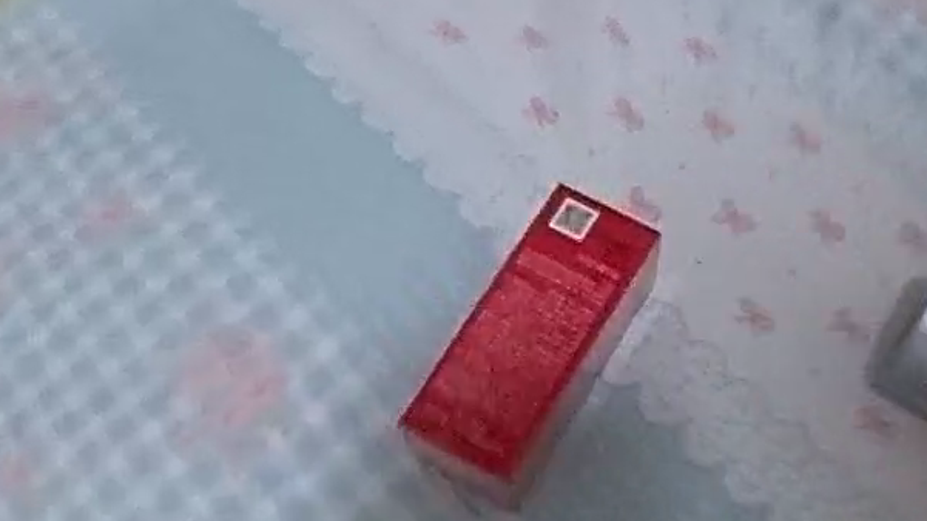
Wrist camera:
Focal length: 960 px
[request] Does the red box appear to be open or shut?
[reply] It appears shut.
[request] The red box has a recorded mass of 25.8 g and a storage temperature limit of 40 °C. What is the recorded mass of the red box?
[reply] 25.8 g
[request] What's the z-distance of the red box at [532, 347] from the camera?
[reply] Estimated at 30.9 cm.
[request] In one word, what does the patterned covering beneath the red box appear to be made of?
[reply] Fabric
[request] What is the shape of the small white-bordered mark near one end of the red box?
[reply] The white-bordered mark is square.
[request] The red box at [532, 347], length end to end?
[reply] I'd say 10.7 cm.
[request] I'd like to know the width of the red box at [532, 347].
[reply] The red box at [532, 347]: about 4.7 cm.
